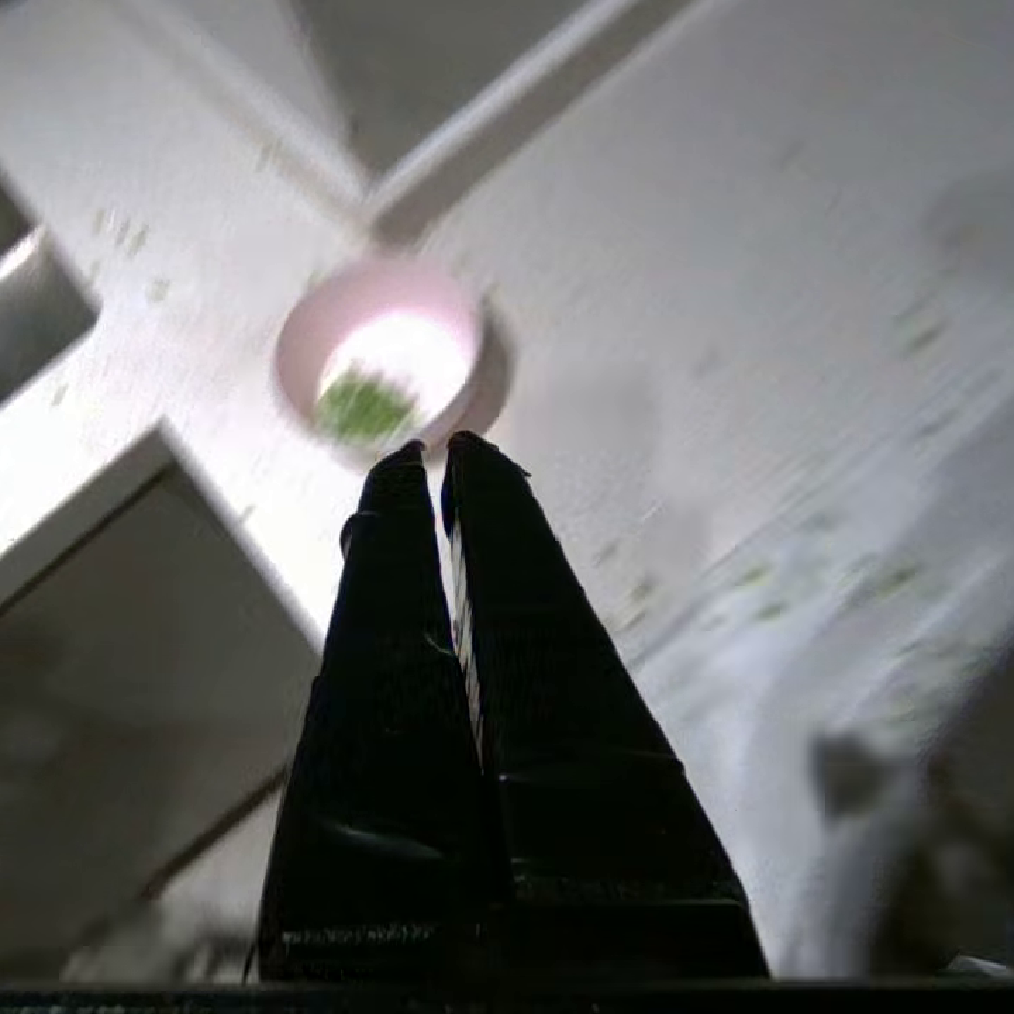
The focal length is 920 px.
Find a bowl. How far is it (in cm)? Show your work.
Position in the image: (382, 345)
Opposite edges: (276, 356), (479, 356)
Apparent span = 479 − 276 = 203 px
Real span ≈ 11.5 cm
Depth = focal length × real span / apparent span = 920 × 11.5 / 203 = 52.1 cm
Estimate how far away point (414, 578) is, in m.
0.105
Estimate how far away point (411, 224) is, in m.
0.558
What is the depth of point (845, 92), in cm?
51.3
